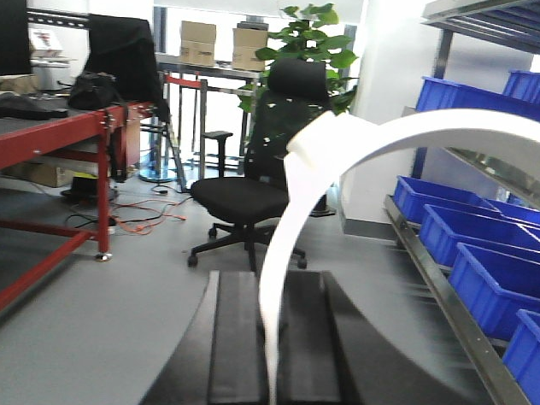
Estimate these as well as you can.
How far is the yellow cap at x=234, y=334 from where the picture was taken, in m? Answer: Not in frame
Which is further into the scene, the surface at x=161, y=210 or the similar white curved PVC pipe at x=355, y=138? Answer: surface at x=161, y=210
